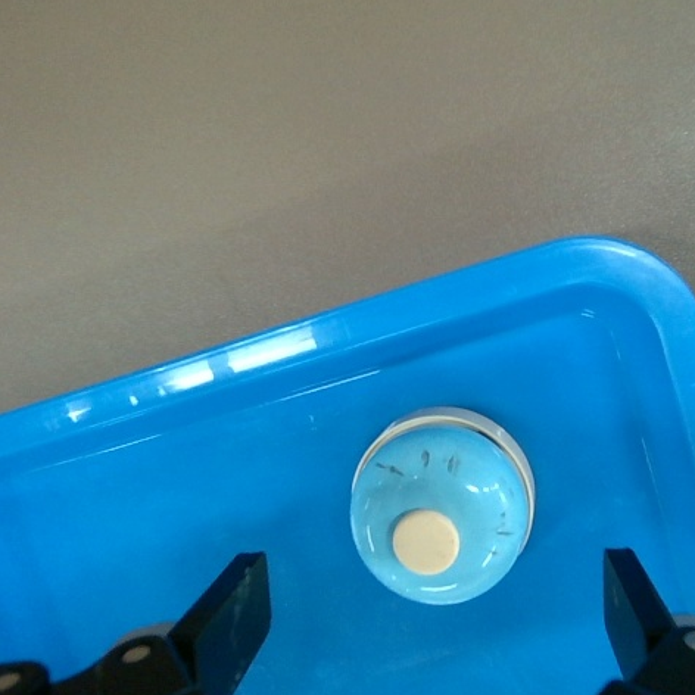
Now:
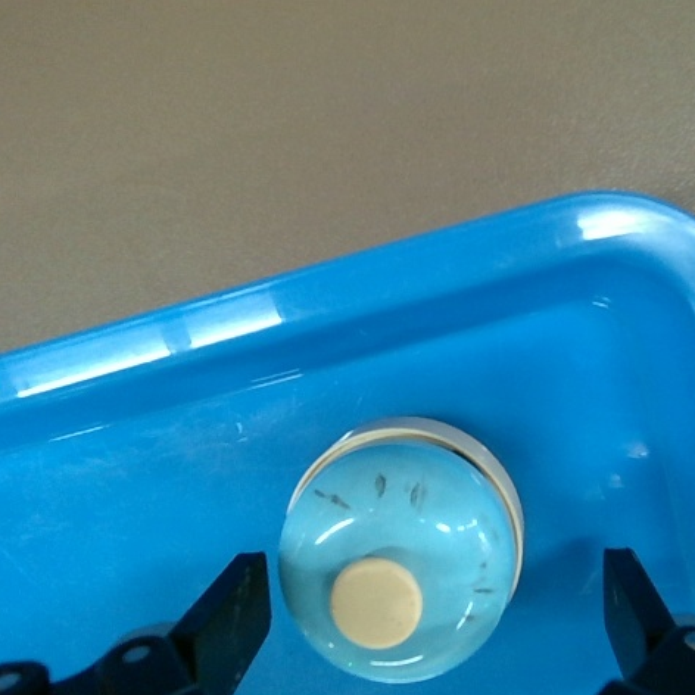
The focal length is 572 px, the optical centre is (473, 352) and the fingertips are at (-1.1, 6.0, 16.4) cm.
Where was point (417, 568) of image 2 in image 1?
[455, 517]
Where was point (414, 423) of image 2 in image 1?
[448, 411]
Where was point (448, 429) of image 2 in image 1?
[474, 415]
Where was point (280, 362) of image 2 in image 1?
[340, 369]
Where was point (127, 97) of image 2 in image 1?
[215, 166]
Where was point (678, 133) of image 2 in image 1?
[645, 178]
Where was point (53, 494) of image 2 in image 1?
[162, 474]
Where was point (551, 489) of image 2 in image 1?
[554, 458]
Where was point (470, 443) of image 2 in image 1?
[491, 426]
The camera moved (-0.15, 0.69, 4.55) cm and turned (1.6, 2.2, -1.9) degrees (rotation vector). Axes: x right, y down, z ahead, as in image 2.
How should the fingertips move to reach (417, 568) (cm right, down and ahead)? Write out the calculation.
Same point in image 1: (455, 517)
Lens distortion: small
With the camera's turn undone = (455, 517) rotated by (-1.6, -2.2, 1.9) degrees = (427, 534)
Shift in y = 534 - 568 = -34 px
Pixels from centre = 534 - 352 = 182 px
Depth = (focal length * move down - pixels from centre * move ahead) / shift = (572 * 0.69 - 182 * 4.55) / (-34) = (394.68 - 828.1) / (-34) = -433.42 / (-34) = 12.7 cm
Right of the camera = (x - centre x) * depth / focal length = (417 - 473) * 12.7 / 572 = -1.2 cm
Down from the camera = (y - centre y) * depth / focal length = (568 - 352) * 12.7 / 572 = 4.8 cm
Offset = (right, down, depth) - fingertips = (-1.2, 4.8, 12.7) - (-1.1, 6.0, 16.4) = (-0.1, -1.2, -3.7) cm
Would the fingertips close on that exact spot? maybe
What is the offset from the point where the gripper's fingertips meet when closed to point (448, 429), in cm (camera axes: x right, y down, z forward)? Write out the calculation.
Same point in image 1: (474, 415)
Lens distortion: small
With the camera's turn undone = (474, 415) rotated by (-1.6, -2.2, 1.9) degrees = (450, 431)
Shift in x = 450 - 448 = 2 px, too small to triangulate
Depth ≈ 15.5 cm
Right of the camera = (x - centre x) * depth / focal length = (448 - 473) * 15.5 / 572 = -0.7 cm
Down from the camera = (y - centre y) * depth / focal length = (429 - 352) * 15.5 / 572 = 2.1 cm
Offset = (right, down, depth) - fingertips = (-0.7, 2.1, 15.5) - (-1.1, 6.0, 16.4) = (0.4, -3.9, -0.9) cm
Would the fingertips close on that exact spot? no
